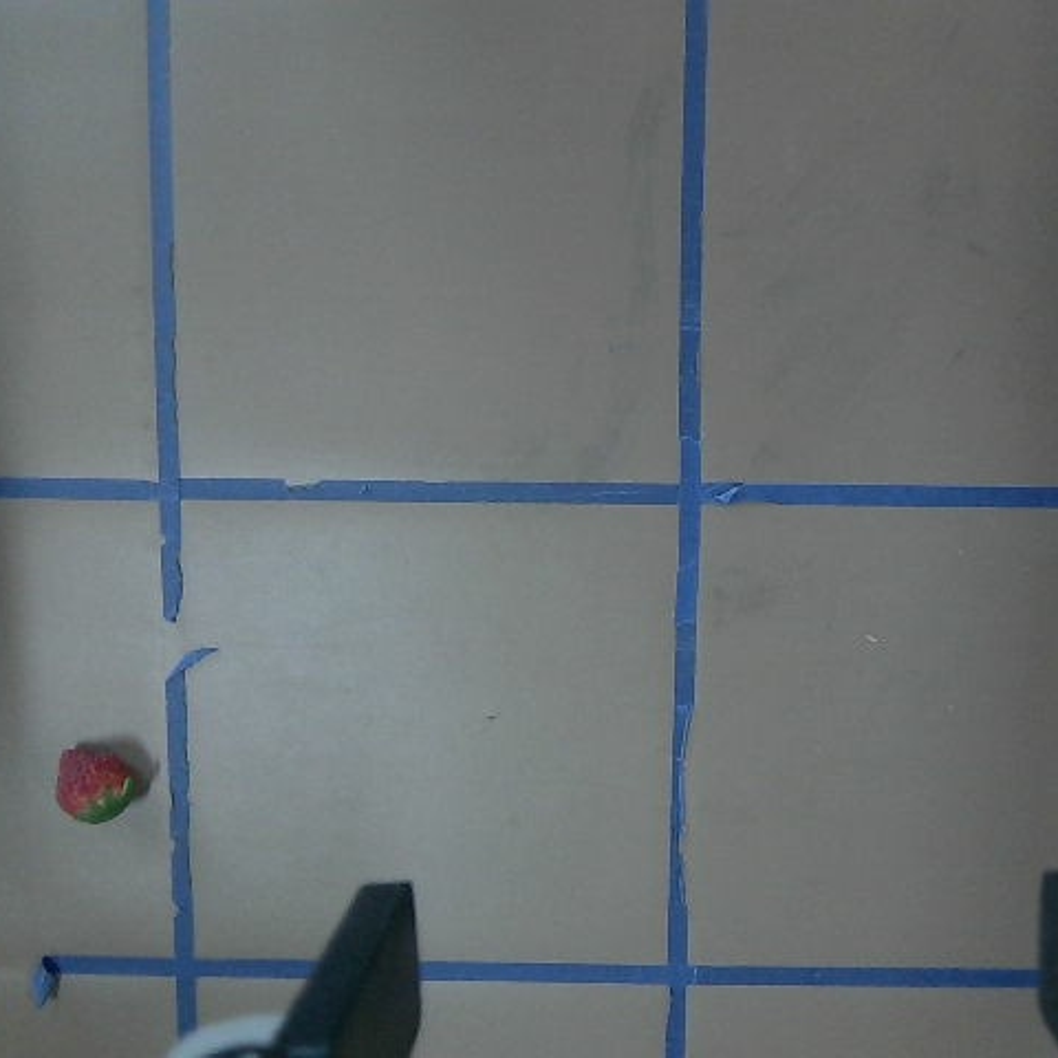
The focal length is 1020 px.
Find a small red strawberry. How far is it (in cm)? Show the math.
Pixel: (95, 787)
Edges: (62, 754), (120, 812)
Size in the image = sqrt((120 - 62)**2 + (812 - 754)**2) = 82 px
Actual size ~ 4.0 cm
Distance = focal length * actual size / size in the image = 1020 * 4.0 / 82 = 49.8 cm
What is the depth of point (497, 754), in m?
0.494
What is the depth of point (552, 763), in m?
0.495
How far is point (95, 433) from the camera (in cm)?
47.9
